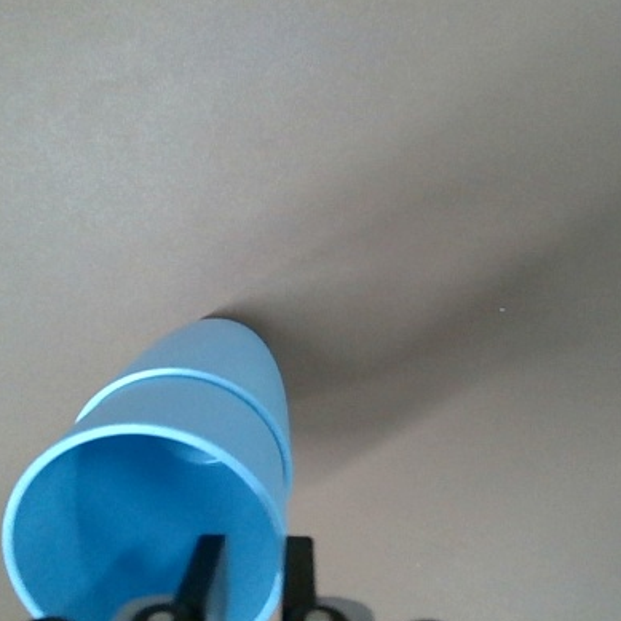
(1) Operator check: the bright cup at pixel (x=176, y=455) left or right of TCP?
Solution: Left, no doubt.
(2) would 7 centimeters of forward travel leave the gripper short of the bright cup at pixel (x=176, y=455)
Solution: yes
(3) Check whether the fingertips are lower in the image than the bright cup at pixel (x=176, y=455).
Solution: Yes.
